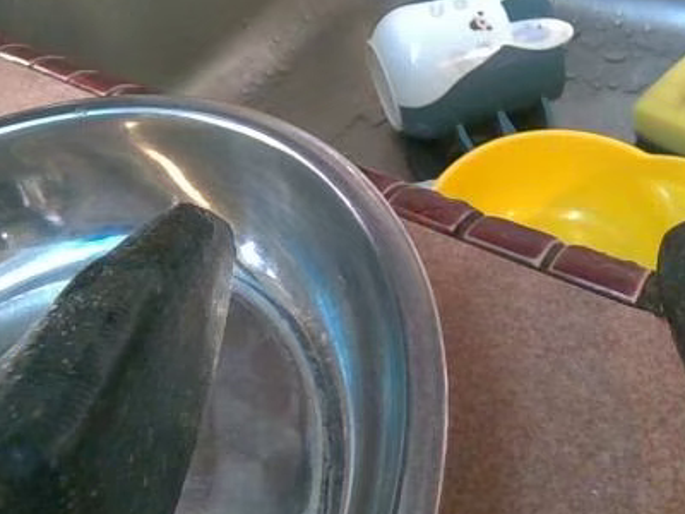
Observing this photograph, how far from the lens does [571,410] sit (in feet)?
0.396

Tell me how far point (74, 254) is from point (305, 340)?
0.200 ft

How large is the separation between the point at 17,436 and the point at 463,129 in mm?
340

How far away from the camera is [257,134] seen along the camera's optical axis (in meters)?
0.137

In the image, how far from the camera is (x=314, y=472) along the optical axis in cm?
12.3

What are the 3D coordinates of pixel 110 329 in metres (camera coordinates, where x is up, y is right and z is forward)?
(-0.007, -0.023, 0.070)

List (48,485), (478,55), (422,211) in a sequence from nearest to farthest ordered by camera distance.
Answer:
(48,485)
(422,211)
(478,55)

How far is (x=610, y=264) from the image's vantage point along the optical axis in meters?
0.141

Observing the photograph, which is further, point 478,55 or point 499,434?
point 478,55

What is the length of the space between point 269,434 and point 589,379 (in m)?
0.059

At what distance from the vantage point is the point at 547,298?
135 millimetres

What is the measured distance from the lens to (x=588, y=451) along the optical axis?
11.6cm

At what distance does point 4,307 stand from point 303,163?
0.080 metres

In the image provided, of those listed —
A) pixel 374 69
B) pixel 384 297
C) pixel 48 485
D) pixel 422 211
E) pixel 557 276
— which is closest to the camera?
pixel 48 485

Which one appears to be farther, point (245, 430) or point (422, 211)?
point (422, 211)

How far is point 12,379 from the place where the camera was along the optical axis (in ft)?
0.211

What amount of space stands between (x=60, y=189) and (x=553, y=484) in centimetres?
11.7

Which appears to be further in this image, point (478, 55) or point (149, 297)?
point (478, 55)

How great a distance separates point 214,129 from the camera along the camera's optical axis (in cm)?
14.0

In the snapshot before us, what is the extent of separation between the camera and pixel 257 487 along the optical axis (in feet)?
0.414

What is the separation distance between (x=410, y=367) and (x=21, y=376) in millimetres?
52

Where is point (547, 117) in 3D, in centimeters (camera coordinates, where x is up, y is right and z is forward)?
(7.9, 11.5, 37.4)

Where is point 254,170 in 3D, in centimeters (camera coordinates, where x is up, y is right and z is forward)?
(1.8, -1.8, 14.0)
